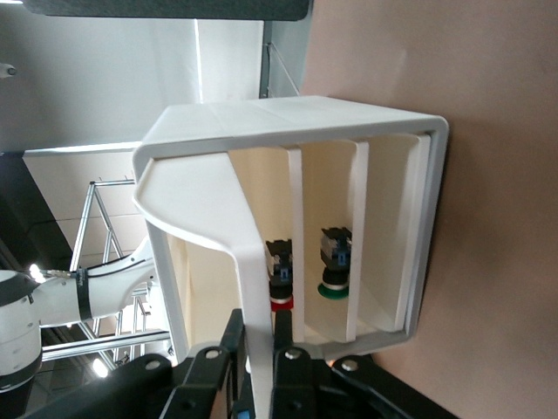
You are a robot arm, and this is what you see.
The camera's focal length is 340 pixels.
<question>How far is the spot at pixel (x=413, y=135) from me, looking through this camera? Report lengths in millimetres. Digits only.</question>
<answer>331</answer>
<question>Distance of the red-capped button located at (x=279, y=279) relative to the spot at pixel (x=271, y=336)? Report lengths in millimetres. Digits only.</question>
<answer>220</answer>
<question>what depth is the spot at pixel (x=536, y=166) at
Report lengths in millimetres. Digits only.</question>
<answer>252</answer>
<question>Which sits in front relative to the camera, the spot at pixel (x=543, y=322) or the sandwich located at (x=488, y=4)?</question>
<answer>not visible</answer>
